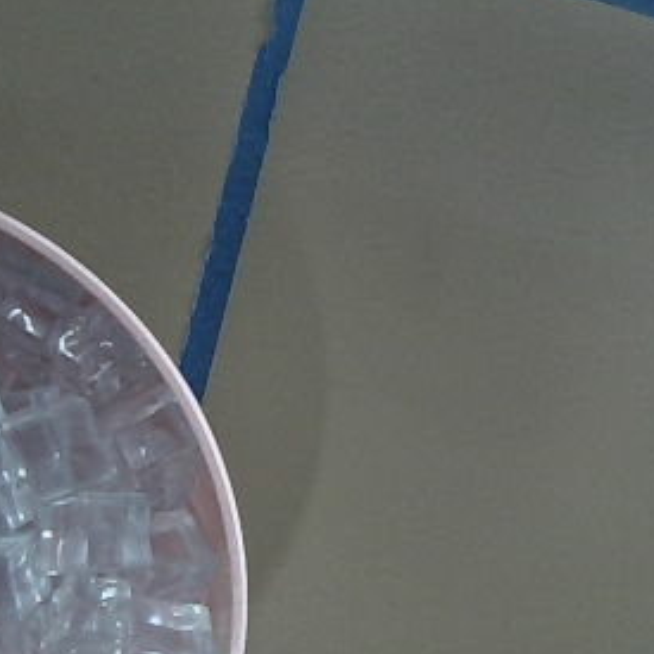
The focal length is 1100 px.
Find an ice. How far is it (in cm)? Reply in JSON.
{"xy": [89, 531], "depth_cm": 29.6}
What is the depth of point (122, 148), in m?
0.34
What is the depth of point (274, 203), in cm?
34.7
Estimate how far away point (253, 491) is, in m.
0.36
